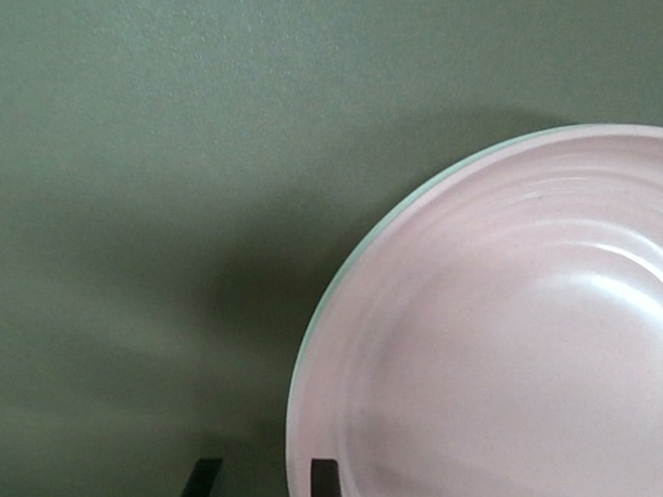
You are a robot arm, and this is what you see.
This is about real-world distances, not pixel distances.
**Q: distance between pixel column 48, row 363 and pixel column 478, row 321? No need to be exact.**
15 cm

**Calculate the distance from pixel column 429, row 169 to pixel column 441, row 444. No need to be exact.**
10 cm

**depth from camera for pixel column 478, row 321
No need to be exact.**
20 cm

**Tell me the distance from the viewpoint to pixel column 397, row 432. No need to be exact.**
21 cm

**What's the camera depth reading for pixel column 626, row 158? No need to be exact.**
19 cm

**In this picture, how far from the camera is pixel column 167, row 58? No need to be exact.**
18 cm

